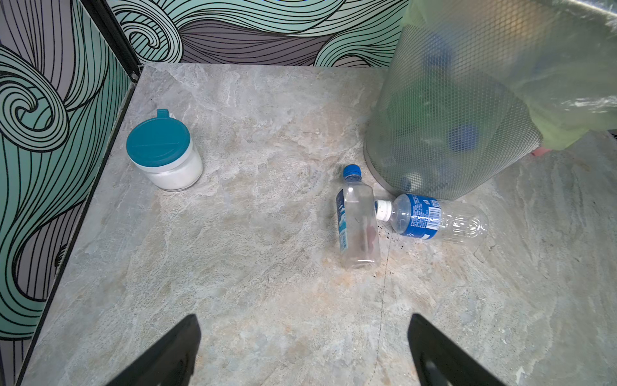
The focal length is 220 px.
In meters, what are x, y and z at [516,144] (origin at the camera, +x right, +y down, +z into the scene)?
(0.240, -0.058, 0.244)

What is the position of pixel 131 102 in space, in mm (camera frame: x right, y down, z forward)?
(-357, -187, 448)

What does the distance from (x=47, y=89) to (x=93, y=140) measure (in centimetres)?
9.5

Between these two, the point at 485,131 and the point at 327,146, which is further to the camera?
the point at 327,146

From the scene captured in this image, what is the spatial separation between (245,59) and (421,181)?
1.631 feet

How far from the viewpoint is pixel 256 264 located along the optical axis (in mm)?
326

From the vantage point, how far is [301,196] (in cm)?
38.3

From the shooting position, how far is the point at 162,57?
0.53 meters

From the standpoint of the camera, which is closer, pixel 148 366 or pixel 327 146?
pixel 148 366

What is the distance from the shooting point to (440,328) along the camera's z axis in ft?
1.00

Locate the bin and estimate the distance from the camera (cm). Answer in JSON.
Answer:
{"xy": [451, 110], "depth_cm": 24.8}

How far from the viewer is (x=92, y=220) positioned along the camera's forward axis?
0.34 meters

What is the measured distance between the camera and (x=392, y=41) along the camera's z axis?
1.808ft

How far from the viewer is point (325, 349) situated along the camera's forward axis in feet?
0.94

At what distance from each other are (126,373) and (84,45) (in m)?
0.60

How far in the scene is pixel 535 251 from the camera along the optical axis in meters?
0.37

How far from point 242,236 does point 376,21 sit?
55.0 centimetres

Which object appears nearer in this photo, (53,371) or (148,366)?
(148,366)
